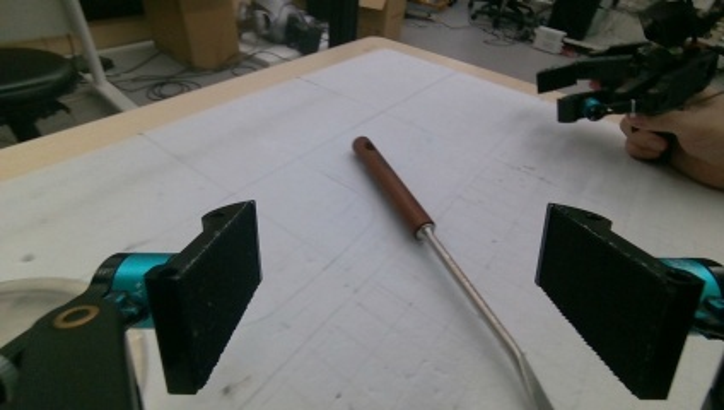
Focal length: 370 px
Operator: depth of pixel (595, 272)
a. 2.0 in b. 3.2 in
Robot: b
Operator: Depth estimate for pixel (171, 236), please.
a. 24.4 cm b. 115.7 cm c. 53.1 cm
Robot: a
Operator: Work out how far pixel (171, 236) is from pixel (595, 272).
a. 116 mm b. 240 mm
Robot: b
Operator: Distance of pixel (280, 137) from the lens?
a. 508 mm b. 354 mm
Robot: b
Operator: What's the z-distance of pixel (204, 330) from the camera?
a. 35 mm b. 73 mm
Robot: b
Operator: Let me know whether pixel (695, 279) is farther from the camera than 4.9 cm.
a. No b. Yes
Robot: b
